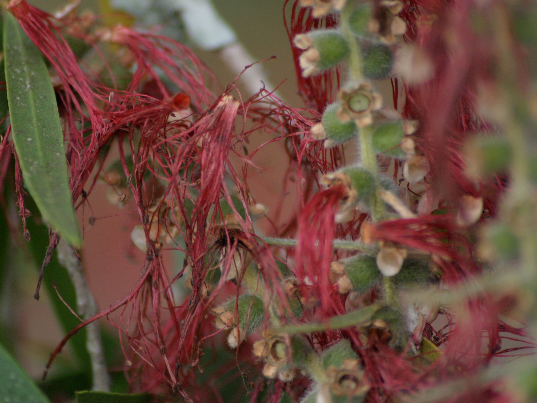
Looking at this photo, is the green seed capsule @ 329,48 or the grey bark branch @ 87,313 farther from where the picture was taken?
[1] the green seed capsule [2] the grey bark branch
[2] the grey bark branch
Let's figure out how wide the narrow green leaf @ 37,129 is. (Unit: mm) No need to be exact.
8 mm
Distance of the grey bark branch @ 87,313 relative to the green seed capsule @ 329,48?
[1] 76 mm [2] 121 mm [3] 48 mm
[1] 76 mm
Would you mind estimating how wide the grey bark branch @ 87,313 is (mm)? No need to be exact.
4 mm
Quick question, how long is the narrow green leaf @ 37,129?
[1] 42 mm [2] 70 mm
[1] 42 mm
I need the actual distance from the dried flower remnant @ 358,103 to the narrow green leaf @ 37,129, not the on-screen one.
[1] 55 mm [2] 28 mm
[1] 55 mm
